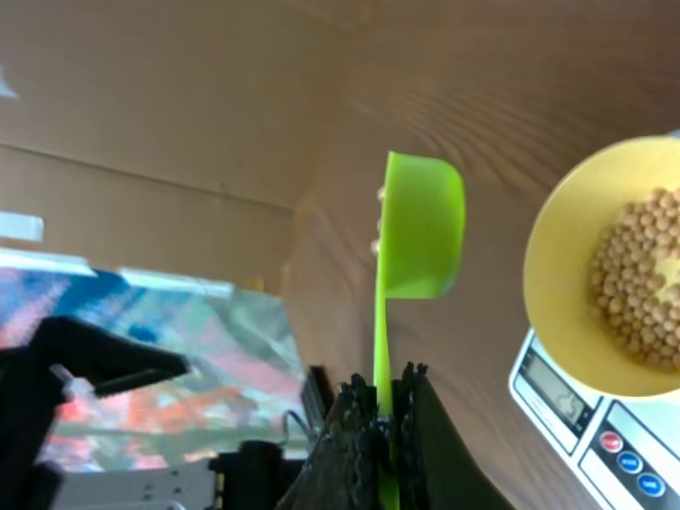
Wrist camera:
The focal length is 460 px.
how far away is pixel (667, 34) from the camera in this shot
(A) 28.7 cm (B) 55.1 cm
(A) 28.7 cm
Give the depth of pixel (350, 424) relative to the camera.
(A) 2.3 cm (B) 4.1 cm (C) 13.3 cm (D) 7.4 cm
(D) 7.4 cm
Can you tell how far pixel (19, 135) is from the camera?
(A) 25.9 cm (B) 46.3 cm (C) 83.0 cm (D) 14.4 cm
(C) 83.0 cm
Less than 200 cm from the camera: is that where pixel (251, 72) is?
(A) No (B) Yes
(B) Yes
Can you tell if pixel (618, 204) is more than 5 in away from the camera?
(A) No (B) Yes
(B) Yes
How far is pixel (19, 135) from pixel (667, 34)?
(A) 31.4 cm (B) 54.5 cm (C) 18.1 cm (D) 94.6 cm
(D) 94.6 cm
